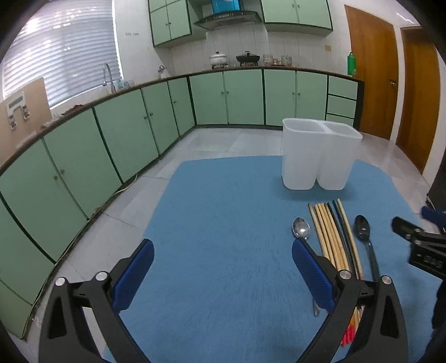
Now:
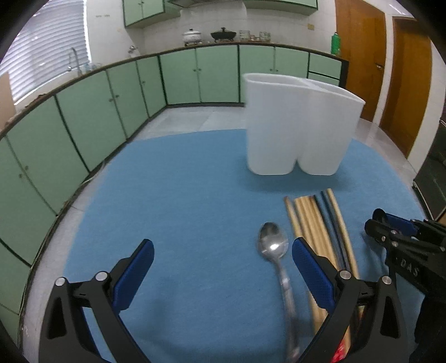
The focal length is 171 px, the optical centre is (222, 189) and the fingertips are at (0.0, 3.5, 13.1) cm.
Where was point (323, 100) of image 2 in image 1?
[333, 139]
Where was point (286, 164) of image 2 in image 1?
[310, 182]
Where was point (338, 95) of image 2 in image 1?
[343, 136]
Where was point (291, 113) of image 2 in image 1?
[312, 149]
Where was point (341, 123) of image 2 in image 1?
[346, 154]
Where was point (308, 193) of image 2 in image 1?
[324, 201]
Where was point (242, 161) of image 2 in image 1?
[278, 180]
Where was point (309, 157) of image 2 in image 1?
[324, 178]
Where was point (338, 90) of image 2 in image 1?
[345, 130]
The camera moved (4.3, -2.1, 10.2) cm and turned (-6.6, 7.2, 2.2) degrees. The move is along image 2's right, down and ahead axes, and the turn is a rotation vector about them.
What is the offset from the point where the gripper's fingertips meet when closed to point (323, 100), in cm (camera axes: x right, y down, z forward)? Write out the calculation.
Match in image 1: (333, 139)
Lens distortion: too large to triangulate
Depth ≈ 14.2 cm
Right of the camera ≈ 10.9 cm
Down from the camera ≈ -9.6 cm
From the fingertips = (right, down, depth) − fingertips = (10.9, -9.6, 14.2) − (0.0, 3.5, 13.1) = (10.9, -13.1, 1.1) cm
Is that point where the fingertips would close? no
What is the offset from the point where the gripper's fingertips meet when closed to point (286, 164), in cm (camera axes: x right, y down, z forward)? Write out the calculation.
Match in image 1: (310, 182)
Lens distortion: small
Corrected for the turn = (310, 182) rotated by (6.6, -7.2, -2.2) degrees = (285, 160)
Disparity in y = 160 − 164 = -4 px, too small to triangulate
Depth ≈ 21.8 cm
Right of the camera ≈ 8.7 cm
Down from the camera ≈ -3.4 cm
From the fingertips = (right, down, depth) − fingertips = (8.7, -3.4, 21.8) − (0.0, 3.5, 13.1) = (8.7, -6.9, 8.7) cm
Is that point where the fingertips would close? no
